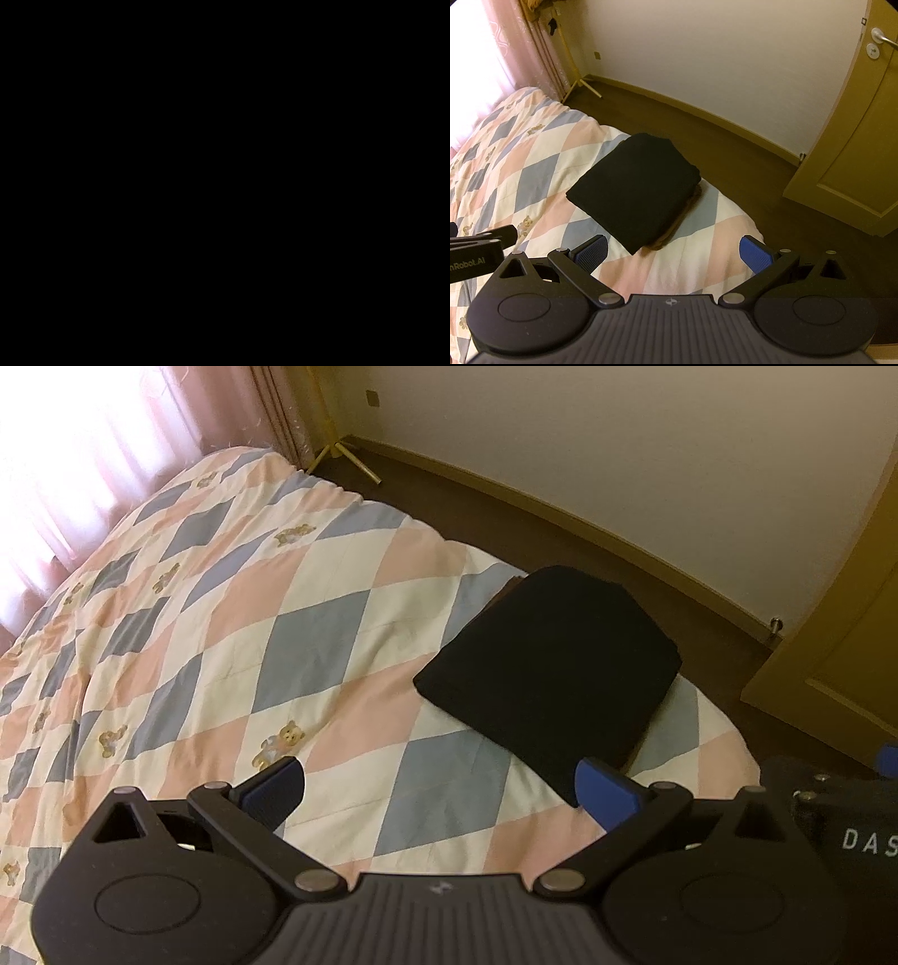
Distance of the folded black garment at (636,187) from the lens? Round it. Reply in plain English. I'd estimate 44 centimeters.
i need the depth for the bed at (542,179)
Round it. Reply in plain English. Looks like 52 centimeters.
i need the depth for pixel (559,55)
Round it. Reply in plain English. Maybe 139 centimeters.
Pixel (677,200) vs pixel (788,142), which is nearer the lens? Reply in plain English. It looks like pixel (677,200) is nearer.
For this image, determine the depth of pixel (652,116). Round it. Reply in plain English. Its depth is about 152 centimeters.
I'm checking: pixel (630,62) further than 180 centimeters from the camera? No.
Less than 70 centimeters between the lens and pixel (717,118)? No.
